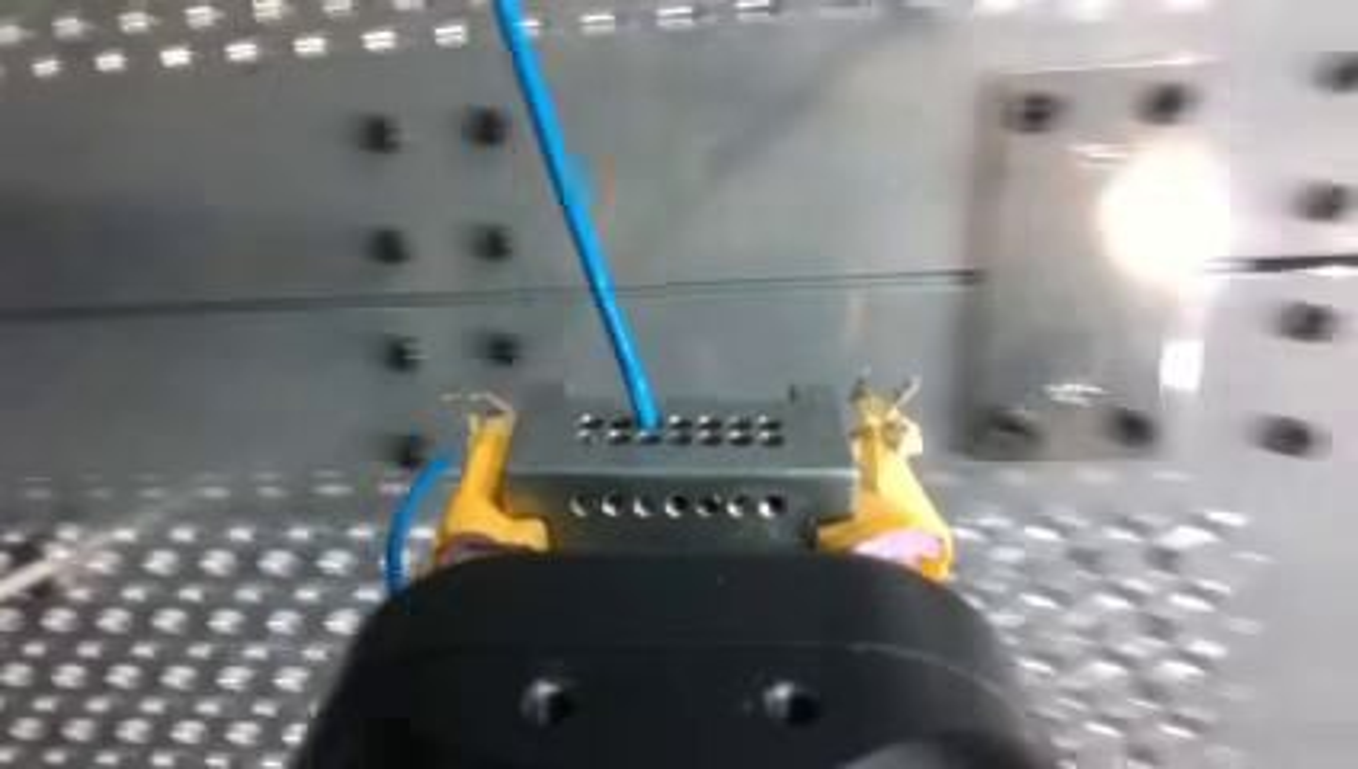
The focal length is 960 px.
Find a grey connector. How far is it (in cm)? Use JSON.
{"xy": [706, 482], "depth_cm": 11.7}
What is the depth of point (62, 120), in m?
0.297
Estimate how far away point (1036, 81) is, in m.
0.255
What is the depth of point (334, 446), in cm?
31.1
